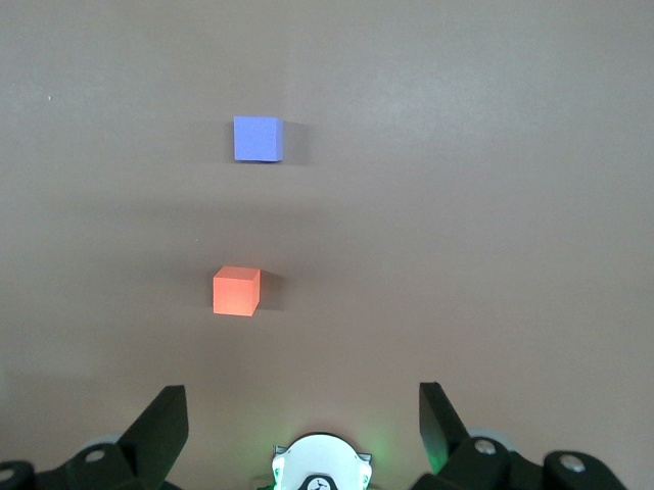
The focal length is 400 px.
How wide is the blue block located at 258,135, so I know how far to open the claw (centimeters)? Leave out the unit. 6.8
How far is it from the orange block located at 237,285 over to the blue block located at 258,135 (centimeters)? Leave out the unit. 22.9
